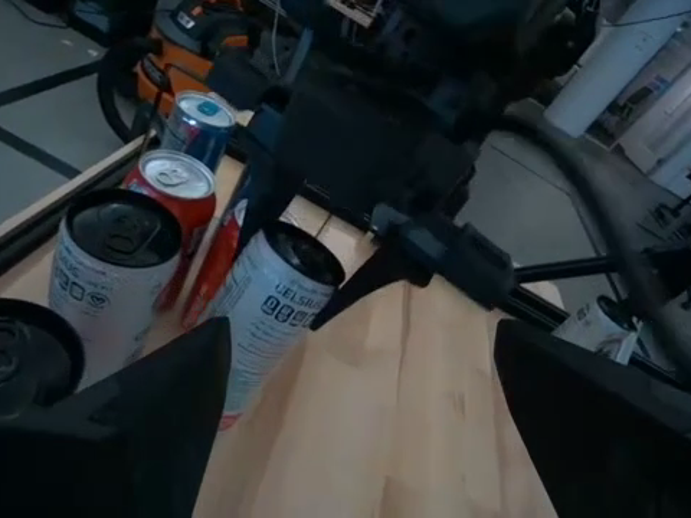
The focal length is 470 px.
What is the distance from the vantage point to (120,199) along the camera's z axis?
0.771 ft

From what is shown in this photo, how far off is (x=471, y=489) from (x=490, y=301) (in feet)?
1.132

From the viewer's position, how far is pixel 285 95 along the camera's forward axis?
234mm

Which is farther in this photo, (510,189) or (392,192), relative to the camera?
(510,189)

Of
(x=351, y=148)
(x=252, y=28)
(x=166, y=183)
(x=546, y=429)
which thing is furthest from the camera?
(x=252, y=28)

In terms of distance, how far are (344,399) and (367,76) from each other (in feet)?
1.176

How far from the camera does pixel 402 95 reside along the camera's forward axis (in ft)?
0.639

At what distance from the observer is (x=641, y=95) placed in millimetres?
5455

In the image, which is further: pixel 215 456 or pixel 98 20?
pixel 98 20

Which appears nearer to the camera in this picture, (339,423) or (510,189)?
(339,423)

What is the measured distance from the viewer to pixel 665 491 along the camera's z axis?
64 mm

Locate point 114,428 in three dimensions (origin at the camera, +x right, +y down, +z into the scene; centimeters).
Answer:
(-2.9, 2.1, 5.6)

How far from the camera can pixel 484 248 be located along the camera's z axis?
0.701 ft

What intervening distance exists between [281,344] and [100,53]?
2.802m

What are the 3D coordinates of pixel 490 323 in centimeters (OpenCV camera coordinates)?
(22.3, 9.9, 72.5)

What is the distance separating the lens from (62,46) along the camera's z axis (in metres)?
2.347

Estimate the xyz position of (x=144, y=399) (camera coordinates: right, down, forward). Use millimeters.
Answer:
(-28, 20, 64)

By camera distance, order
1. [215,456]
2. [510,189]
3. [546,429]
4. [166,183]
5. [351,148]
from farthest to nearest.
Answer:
[510,189] > [215,456] > [166,183] > [351,148] > [546,429]

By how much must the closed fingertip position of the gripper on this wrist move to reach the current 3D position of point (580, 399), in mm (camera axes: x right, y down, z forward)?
(33, 4, -30)

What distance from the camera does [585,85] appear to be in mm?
5236

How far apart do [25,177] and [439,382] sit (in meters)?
1.661

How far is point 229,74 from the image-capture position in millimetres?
228

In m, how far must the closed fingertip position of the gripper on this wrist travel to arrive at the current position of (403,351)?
0.481

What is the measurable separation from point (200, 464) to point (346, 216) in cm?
65.9

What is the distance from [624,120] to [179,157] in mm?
6465

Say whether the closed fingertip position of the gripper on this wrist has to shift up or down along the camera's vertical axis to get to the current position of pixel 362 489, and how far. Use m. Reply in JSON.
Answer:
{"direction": "down", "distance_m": 0.186}

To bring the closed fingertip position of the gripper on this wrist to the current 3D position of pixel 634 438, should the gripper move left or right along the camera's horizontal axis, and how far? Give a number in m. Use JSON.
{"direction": "right", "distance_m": 0.035}
